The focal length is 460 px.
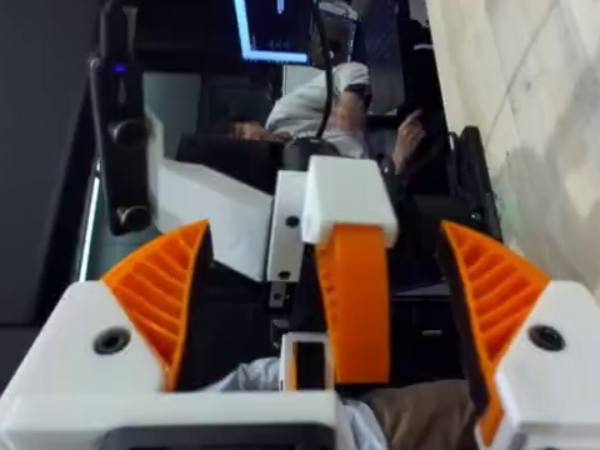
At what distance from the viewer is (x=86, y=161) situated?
3.169m

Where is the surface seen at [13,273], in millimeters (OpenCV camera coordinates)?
(-1572, 264, 2574)

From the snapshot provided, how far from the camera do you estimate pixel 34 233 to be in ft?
8.686

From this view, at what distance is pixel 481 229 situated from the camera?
392mm

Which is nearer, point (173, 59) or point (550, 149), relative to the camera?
point (550, 149)

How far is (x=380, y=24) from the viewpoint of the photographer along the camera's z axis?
3.085 ft

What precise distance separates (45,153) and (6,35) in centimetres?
87.3

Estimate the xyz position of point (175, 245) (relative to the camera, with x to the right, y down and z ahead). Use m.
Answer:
(-0.042, 0.007, 0.158)

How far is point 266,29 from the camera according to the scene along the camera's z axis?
1.952m

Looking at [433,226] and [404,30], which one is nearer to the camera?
[433,226]

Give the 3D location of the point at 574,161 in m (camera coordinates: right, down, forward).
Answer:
(0.176, -0.041, 0.285)

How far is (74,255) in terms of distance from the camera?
3002 mm

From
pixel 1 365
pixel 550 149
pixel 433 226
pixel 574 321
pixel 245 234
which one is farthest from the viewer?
pixel 1 365

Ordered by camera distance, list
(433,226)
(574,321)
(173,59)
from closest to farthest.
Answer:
1. (574,321)
2. (433,226)
3. (173,59)

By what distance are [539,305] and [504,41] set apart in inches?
13.32

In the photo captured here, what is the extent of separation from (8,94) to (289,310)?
327.2cm

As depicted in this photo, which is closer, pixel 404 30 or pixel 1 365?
pixel 404 30

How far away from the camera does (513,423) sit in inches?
3.68

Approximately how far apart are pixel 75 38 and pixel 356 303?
11.409 feet

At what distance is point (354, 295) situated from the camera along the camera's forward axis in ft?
0.465

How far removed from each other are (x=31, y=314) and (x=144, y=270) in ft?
9.171

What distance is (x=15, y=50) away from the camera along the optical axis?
295.6 centimetres

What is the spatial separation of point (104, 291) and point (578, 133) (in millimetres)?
286
